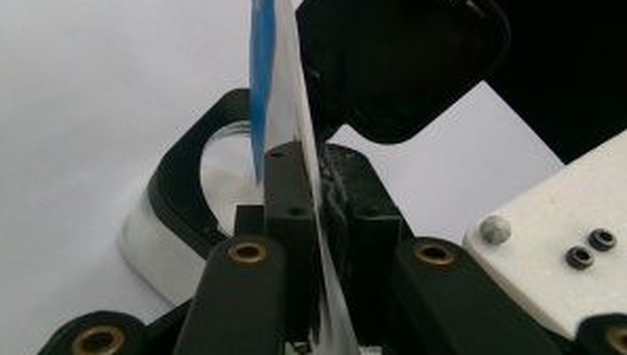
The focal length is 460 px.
Of the two, point (x=136, y=85) and the raised lid near (x=404, y=26), the farther is point (x=136, y=85).
The z-distance from the camera to point (x=414, y=246) is 8 centimetres.
Relative to the camera, point (x=309, y=60) sits at a depth of 20 centimetres.
The estimated depth of point (x=62, y=301) from the camera is 20 centimetres.
